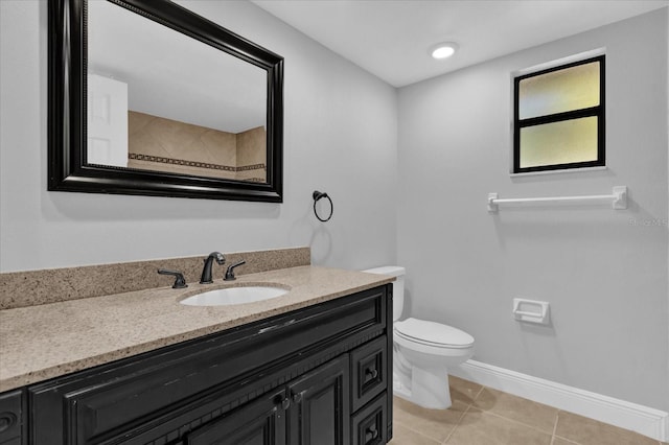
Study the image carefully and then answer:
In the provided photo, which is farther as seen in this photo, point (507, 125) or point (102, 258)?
point (507, 125)

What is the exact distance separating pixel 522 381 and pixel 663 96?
1.90m

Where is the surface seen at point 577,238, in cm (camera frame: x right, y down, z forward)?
(152, 10, 205)

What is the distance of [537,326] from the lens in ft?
7.22

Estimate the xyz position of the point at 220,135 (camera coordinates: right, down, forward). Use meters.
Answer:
(-0.56, -0.42, 1.60)

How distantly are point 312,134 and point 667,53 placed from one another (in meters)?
2.00

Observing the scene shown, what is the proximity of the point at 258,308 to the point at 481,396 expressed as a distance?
1.97 metres

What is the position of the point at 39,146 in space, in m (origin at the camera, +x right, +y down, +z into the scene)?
(-0.99, -0.25, 1.10)

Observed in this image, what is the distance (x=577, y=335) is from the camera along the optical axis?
207 centimetres

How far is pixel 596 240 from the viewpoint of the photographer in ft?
6.54

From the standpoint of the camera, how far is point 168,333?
79 cm

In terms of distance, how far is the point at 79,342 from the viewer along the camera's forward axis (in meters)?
0.74

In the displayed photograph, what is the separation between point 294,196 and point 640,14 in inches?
87.7

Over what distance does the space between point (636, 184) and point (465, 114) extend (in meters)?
1.13

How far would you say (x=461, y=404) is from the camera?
214 cm

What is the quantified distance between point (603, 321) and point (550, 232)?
0.59 metres

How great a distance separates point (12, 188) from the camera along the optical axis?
3.48ft

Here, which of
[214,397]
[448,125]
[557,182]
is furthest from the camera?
[448,125]

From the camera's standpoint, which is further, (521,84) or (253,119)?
(521,84)

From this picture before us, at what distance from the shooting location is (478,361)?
2451mm

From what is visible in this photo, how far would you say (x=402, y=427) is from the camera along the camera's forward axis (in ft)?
6.29

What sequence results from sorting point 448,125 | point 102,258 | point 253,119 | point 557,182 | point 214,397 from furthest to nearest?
point 448,125 > point 557,182 > point 253,119 > point 102,258 > point 214,397

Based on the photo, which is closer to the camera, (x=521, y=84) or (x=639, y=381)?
(x=639, y=381)
